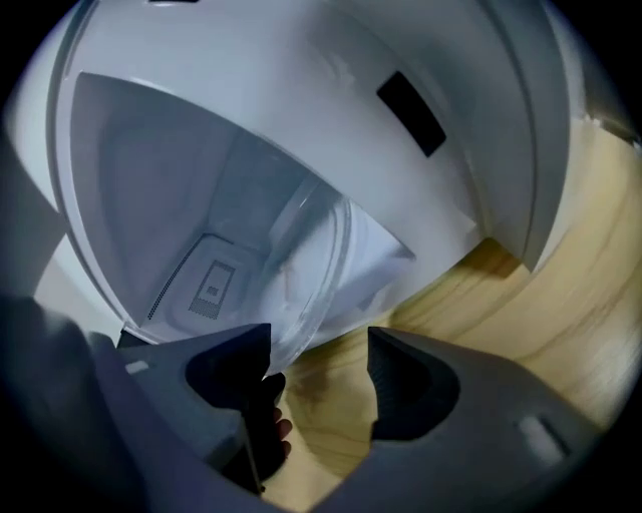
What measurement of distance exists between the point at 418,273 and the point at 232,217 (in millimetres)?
368

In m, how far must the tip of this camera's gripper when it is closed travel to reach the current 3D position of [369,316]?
0.047

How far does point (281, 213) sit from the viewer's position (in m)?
0.339

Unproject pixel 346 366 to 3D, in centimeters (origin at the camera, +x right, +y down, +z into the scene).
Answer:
(2.7, 11.4, 13.3)

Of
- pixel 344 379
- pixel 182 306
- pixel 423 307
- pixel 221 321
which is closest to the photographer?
pixel 423 307

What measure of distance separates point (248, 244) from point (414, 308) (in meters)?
0.386

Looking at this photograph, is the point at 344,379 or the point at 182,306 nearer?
the point at 344,379

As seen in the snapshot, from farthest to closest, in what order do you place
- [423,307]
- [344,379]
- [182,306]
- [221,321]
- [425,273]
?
[221,321]
[182,306]
[344,379]
[423,307]
[425,273]

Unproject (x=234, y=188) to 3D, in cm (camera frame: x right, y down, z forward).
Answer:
(-17.8, -13.5, 27.6)

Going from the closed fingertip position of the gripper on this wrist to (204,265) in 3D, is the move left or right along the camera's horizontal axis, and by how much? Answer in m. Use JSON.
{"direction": "left", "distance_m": 0.247}

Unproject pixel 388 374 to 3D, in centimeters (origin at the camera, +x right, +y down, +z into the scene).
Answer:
(3.3, 5.8, 5.8)

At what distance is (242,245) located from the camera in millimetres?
373

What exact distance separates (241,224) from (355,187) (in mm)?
358

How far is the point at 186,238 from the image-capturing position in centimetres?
24.8

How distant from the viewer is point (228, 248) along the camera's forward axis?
34.6cm

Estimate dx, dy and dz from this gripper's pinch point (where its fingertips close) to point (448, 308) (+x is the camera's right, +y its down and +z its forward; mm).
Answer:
(98, -15, -22)

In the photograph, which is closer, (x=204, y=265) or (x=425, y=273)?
(x=425, y=273)

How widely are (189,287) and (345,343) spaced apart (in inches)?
11.65

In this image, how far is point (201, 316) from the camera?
22.5cm

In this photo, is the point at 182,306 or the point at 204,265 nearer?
the point at 182,306

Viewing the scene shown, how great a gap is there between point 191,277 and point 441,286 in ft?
1.253

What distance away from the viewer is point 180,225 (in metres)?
0.222

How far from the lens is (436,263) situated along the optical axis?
2.74 inches

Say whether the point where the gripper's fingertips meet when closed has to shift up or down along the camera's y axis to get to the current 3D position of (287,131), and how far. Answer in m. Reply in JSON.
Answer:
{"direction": "up", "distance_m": 0.084}

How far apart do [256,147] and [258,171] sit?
0.047 metres

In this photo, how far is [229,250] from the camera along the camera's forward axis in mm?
346

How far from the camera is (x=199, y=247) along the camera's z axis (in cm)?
28.5
